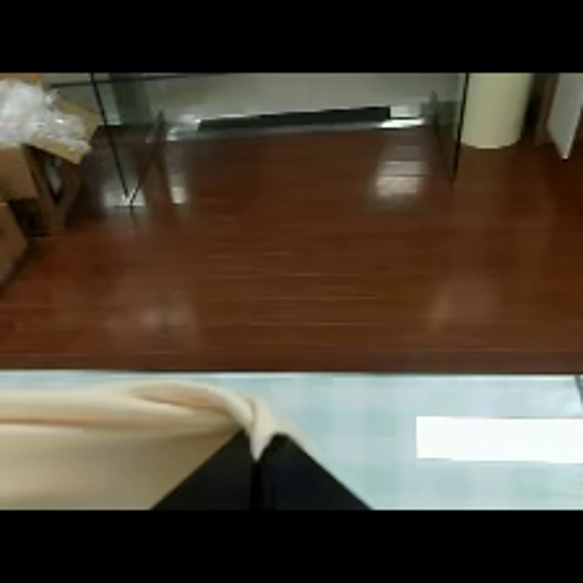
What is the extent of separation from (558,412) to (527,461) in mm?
92

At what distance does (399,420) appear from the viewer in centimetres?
71.2

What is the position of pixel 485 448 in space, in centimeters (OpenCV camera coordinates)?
(26.2, 14.1, 67.4)

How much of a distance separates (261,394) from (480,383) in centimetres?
27.3

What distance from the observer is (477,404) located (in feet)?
2.365

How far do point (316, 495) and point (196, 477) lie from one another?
3.1 centimetres

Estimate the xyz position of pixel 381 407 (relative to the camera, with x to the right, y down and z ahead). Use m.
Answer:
(0.157, 0.101, 0.730)

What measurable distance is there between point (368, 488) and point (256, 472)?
509 mm

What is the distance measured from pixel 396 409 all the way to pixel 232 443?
583 mm

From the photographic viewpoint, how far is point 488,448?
67.4 centimetres

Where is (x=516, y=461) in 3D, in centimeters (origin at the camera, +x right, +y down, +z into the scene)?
(28.6, 14.9, 64.8)

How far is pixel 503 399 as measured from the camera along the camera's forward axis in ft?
2.370

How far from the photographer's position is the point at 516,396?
72.4cm

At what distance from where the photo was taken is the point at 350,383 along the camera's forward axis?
2.491 ft

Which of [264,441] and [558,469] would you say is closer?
[264,441]

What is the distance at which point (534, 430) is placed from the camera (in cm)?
68.9

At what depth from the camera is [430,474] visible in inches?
25.65

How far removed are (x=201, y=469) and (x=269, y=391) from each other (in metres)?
0.610

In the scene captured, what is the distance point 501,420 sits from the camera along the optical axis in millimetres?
703
